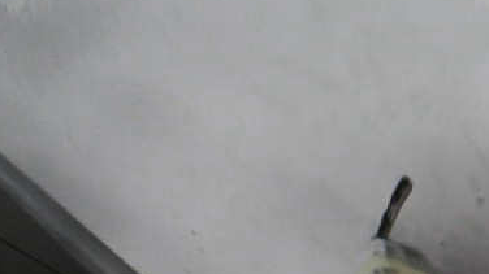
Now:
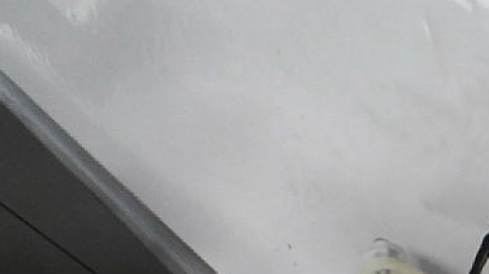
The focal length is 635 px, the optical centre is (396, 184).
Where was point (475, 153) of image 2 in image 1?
[366, 126]
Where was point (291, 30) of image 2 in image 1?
out of view
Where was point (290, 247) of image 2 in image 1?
[195, 234]
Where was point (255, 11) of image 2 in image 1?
out of view
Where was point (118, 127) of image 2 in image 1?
[14, 115]
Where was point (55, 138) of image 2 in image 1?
out of view
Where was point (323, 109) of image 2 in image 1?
[212, 85]
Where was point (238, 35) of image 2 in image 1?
[119, 8]
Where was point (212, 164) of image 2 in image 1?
[109, 149]
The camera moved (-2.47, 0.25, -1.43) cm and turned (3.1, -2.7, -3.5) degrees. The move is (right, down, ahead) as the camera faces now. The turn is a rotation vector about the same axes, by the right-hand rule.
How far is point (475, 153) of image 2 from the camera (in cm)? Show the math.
In image 1: (366, 126)
Lens distortion: small
Corrected for the turn = (366, 126) rotated by (-3.1, 2.7, 3.5) degrees = (399, 160)
Parallax in x = 399 - 475 = -76 px
Pixels from centre = 399 - 396 = 3 px
Depth = (focal length · move right - pixels from centre · move ahead) / parallax = (635 · (-2.47) - 3 · (-1.43)) / (-76) = (-1568.45 - (-4.29)) / (-76) = -1564.16 / (-76) = 20.6 cm
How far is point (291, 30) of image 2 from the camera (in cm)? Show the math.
In image 1: out of view, so can't triangulate
Estimated depth ≈ 25.2 cm
